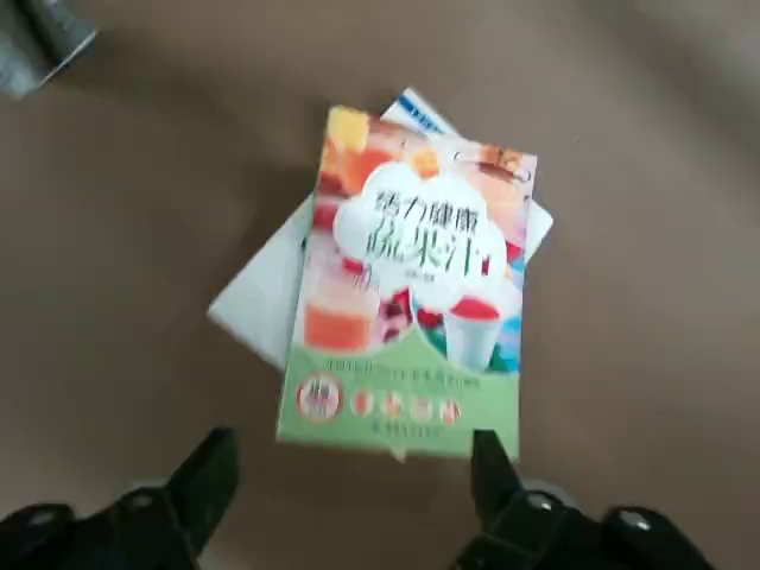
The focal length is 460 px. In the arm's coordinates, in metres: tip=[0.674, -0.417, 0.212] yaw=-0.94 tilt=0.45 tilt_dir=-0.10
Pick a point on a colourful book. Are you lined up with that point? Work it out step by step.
Colourful book: at (405, 356)
Going straight down, the gripper lands at: (299, 413)
Gap right in the image ≈ 0.075 m
Gap up in the image ≈ 0.040 m
Image right, in the arm's axes = (cos(yaw), sin(yaw)) = (cos(-0.94), sin(-0.94)) = (0.590, -0.808)
Image up, in the arm's axes = (-sin(yaw), cos(yaw)) = (0.808, 0.590)
Move = gap right × image right + gap up × image up = 0.075 × (0.590, -0.808) + 0.040 × (0.808, 0.590) = (0.077, -0.037) m
New position = tip + move = (0.674, -0.417) + (0.077, -0.037) = (0.751, -0.454) m
Length of the move = √(0.077² + (-0.037)²) = 0.085 m
Lined up (within 0.02 m)? 0.085 ≥ 0.02, so no
